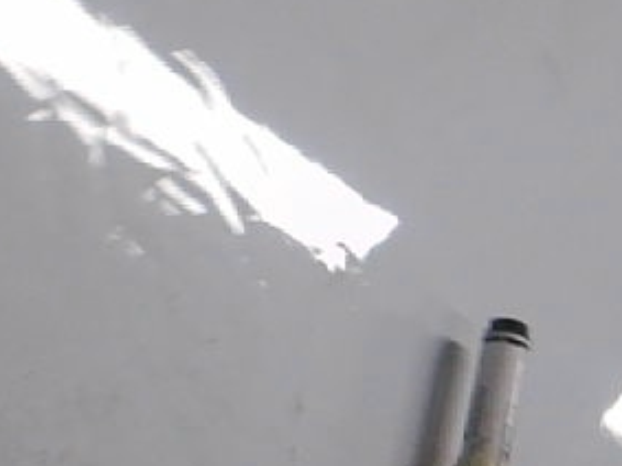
> What's the distance to point (x=579, y=359) from the camera position? Use cm.
39.2 cm
> Quick check: how far is point (x=119, y=179) from point (x=194, y=405)? Use cm.
6.4 cm
> what depth is point (x=234, y=256) at
Use cm.
30.6 cm
> Check whether the distance from the camera to point (x=187, y=150) is below 50 cm. (Y/N)
Y
> Does point (x=119, y=179) lie farther from the camera than point (x=526, y=27)? (Y/N)
N
> Find the depth of point (x=194, y=405). Use cm.
29.1 cm
> Estimate the distance from the camera to point (x=565, y=308). Use cm.
39.2 cm
